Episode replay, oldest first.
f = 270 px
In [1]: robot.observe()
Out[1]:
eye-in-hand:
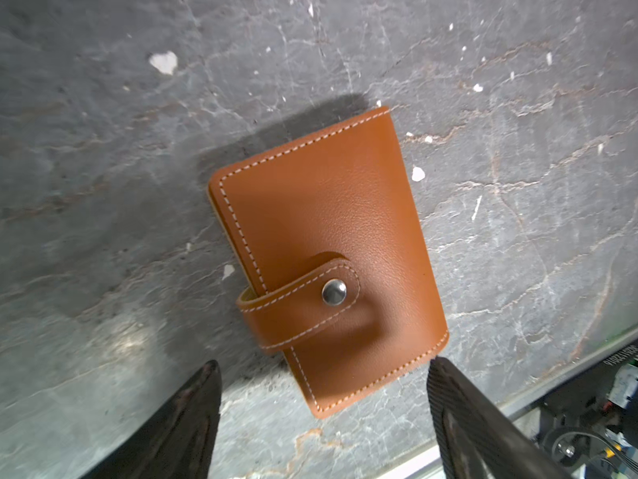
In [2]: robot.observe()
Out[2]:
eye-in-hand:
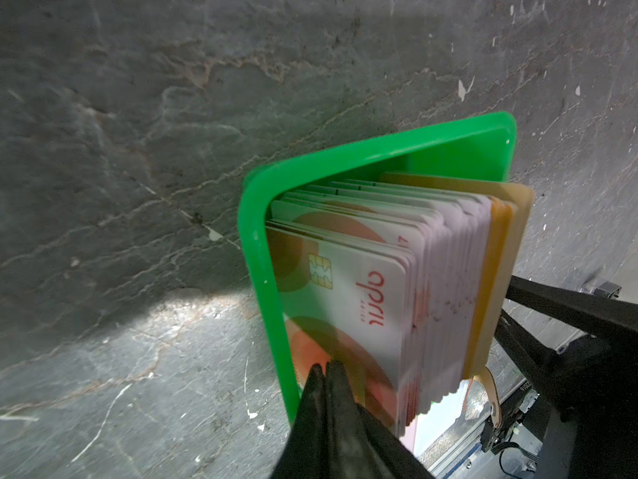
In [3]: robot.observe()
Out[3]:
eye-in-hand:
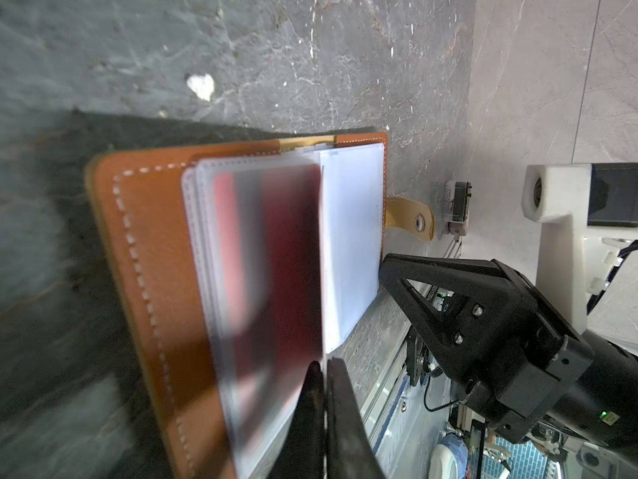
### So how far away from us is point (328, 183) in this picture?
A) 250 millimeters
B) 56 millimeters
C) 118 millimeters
C

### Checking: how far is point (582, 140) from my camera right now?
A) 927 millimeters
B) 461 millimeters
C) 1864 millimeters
B

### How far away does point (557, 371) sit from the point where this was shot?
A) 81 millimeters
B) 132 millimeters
B

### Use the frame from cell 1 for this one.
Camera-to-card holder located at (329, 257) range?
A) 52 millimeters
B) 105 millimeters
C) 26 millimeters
B

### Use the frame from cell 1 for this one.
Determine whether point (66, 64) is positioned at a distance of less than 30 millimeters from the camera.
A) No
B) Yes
A

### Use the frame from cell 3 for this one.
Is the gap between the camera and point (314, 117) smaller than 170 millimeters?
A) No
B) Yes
B

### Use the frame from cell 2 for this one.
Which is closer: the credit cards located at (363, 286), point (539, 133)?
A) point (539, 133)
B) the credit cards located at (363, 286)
B

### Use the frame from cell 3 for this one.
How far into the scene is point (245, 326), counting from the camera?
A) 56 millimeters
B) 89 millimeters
B

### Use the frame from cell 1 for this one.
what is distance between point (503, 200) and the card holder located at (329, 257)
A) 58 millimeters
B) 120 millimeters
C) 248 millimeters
B

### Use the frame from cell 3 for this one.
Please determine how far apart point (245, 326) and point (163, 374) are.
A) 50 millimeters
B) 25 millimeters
B

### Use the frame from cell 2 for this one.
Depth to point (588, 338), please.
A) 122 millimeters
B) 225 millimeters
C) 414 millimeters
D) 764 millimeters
A

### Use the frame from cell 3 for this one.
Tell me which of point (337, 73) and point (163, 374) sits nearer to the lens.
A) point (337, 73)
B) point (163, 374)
B

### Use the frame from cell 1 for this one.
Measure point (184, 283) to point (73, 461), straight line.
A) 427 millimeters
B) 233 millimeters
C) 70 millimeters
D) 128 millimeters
C

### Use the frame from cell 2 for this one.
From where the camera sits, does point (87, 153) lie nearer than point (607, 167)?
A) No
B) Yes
B

